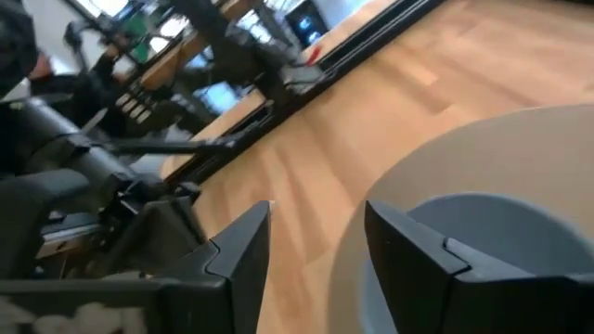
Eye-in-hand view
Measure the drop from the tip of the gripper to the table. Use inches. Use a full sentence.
The fingertips are 8.5 in off the table.
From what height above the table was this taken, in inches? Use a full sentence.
The camera is 11.9 in above the table.
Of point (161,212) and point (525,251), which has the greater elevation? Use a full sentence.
Of point (161,212) and point (525,251), point (161,212) is higher.
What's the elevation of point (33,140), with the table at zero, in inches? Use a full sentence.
Measured up from the table, point (33,140) is at 10.8 in.
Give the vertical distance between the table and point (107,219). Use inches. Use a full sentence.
Point (107,219) is 8.8 in above the table.
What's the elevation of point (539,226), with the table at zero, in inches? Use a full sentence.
Measured up from the table, point (539,226) is at 2.5 in.
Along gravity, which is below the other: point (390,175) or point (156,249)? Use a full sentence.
Of point (390,175) and point (156,249), point (390,175) is lower.
